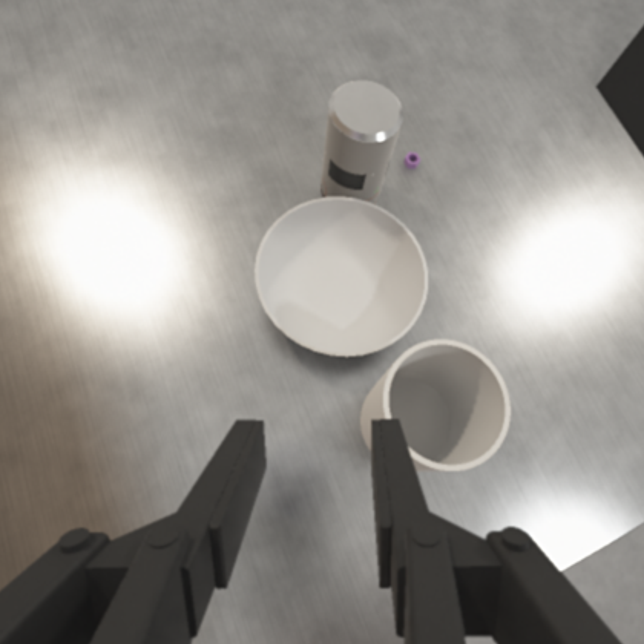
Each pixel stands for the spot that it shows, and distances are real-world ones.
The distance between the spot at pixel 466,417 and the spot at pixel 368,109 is 0.282 meters.
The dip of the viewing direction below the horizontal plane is 70°.
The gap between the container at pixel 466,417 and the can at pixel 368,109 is 0.180 meters.
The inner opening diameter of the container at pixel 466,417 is 0.087 meters.
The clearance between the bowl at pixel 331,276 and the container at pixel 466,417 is 0.021 meters.
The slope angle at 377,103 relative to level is 0°.
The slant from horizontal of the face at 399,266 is 44°.
